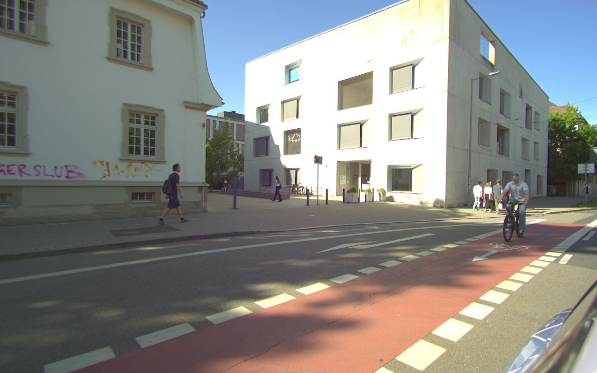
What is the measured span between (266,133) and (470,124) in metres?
19.9

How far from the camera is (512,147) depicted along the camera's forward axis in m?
28.1

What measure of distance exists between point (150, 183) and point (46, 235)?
3.94 meters

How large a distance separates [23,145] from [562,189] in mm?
55075

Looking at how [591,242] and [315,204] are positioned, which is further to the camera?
[315,204]

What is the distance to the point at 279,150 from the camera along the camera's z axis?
106 feet

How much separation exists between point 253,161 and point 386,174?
57.6 feet

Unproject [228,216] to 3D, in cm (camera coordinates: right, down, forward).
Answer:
(-253, 123, 1177)

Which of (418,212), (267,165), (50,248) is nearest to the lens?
(50,248)

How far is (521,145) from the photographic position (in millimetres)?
29991

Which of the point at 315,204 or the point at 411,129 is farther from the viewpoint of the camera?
the point at 411,129

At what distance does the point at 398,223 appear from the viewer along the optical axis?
11.9 m

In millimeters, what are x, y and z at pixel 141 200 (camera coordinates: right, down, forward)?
(-5600, 633, 11263)

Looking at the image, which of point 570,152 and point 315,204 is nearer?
point 315,204

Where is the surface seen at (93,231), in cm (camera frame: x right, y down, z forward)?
(-535, 125, 820)

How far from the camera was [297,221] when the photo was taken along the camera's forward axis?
1154cm

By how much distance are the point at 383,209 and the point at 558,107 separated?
161 feet

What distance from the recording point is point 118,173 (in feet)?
35.1

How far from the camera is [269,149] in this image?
110 ft

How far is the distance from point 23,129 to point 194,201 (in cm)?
563

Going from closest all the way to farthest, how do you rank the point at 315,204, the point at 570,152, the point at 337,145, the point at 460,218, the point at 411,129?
1. the point at 460,218
2. the point at 315,204
3. the point at 411,129
4. the point at 337,145
5. the point at 570,152

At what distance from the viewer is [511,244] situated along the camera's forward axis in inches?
303

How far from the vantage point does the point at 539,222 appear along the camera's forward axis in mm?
12841
